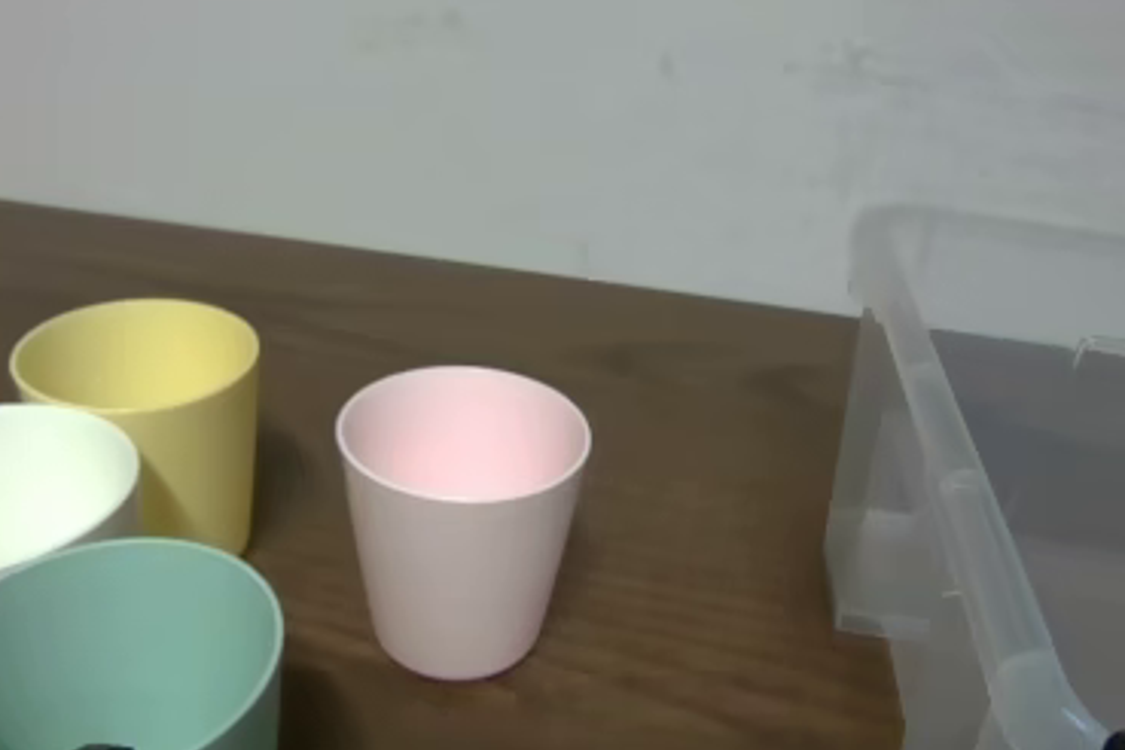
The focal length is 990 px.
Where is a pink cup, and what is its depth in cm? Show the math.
Position in the image: (461, 440)
Edges: (452, 367), (505, 670)
Size in the image = √((505 - 452)² + (670 - 367)²) = 308 px
True size ≈ 10.3 cm
Distance = focal length × true size / size in the image = 990 × 10.3 / 308 = 33.1 cm
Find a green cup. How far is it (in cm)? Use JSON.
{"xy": [117, 647], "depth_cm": 25.5}
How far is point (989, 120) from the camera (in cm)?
54.2
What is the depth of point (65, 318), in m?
0.337
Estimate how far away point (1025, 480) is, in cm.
41.3
